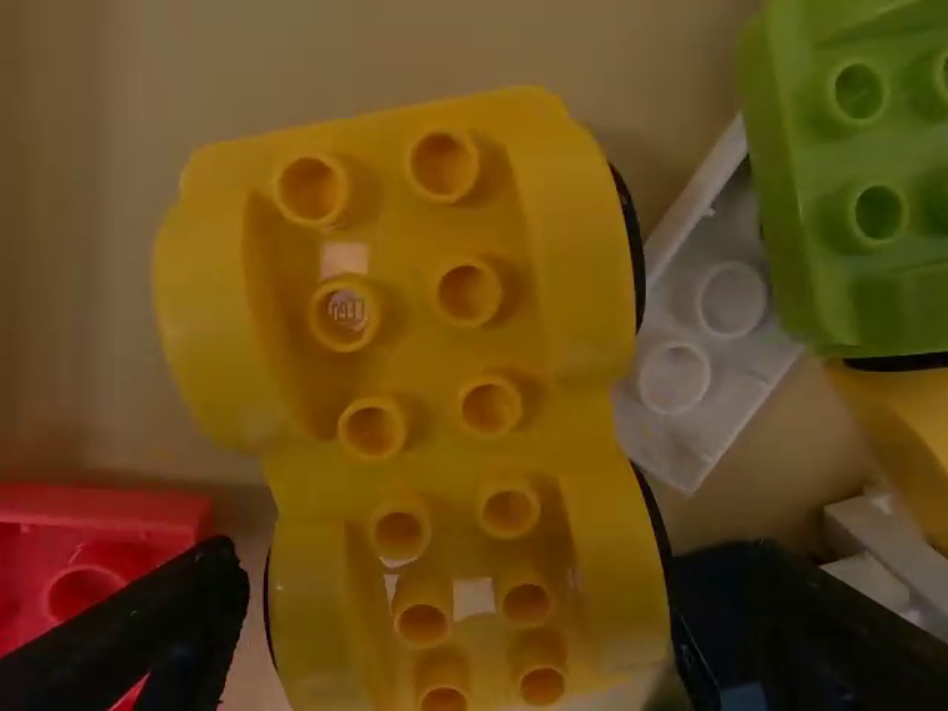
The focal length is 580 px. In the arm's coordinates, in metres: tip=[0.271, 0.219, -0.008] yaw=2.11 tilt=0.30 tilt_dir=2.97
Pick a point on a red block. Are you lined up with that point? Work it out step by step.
Red block: at (73, 548)
Spot straight below the gripper: (489, 571)
Error right in the image ≈ -0.064 m
Error up in the image ≈ 0.007 m
Image right, in the arm's axes = (cos(yaw), sin(yaw)) = (cos(2.11), sin(2.11)) = (-0.513, 0.858)
Image up, in the arm's axes = (-sin(yaw), cos(yaw)) = (-0.858, -0.513)
Move = error right × image right + error up × image up = -0.064 × (-0.513, 0.858) + 0.007 × (-0.858, -0.513) = (0.027, -0.059) m
Target = tip + move = (0.271, 0.219) + (0.027, -0.059) = (0.298, 0.160) m
Length of the move = √(0.027² + (-0.059)²) = 0.065 m
Lined up (within 0.02 m)? 0.065 ≥ 0.02, so no
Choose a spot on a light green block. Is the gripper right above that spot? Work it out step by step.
Light green block: at (852, 193)
Spot straight below the gripper: (489, 571)
Error right in the image ≈ 0.045 m
Error up in the image ≈ 0.059 m
Image right, in the arm's axes = (cos(yaw), sin(yaw)) = (cos(2.11), sin(2.11)) = (-0.513, 0.858)
Image up, in the arm's axes = (-sin(yaw), cos(yaw)) = (-0.858, -0.513)
Move = error right × image right + error up × image up = 0.045 × (-0.513, 0.858) + 0.059 × (-0.858, -0.513) = (-0.074, 0.008) m
Target = tip + move = (0.271, 0.219) + (-0.074, 0.008) = (0.197, 0.227) m
Length of the move = √((-0.074)² + 0.008²) = 0.074 m
Lined up (within 0.02 m)? 0.074 ≥ 0.02, so no
